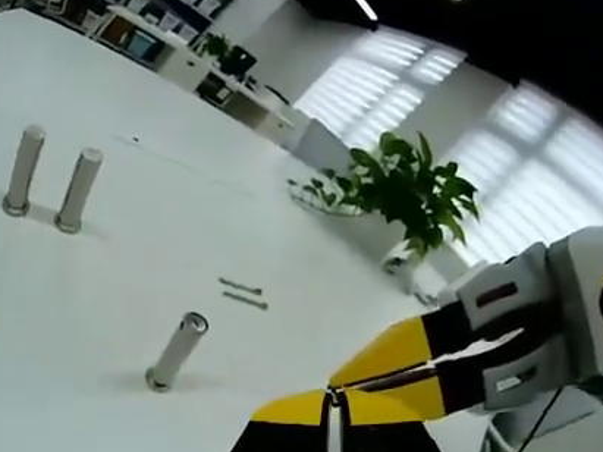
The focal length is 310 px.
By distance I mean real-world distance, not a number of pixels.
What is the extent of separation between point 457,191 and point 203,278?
72.5cm

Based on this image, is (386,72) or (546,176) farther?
(386,72)

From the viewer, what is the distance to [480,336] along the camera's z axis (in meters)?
0.12

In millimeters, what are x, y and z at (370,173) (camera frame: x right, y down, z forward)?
(186, -144, 827)

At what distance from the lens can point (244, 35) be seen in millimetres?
4425

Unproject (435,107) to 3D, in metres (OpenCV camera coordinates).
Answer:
(1.317, -1.227, 2.791)

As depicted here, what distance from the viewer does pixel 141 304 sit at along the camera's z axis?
204mm

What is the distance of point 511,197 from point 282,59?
4.40m

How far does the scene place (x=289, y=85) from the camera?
4.54 metres

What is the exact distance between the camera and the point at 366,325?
44.9cm

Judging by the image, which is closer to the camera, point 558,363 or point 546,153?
point 558,363

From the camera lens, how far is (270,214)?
0.55 metres

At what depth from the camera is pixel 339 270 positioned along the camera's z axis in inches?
22.40

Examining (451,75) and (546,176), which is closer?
(546,176)

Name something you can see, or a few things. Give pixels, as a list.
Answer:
- thin cotter pin (336, 396)

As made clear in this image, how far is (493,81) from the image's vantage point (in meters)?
2.45

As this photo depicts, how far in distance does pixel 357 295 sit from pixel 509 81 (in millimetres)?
3077

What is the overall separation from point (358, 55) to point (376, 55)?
0.30m
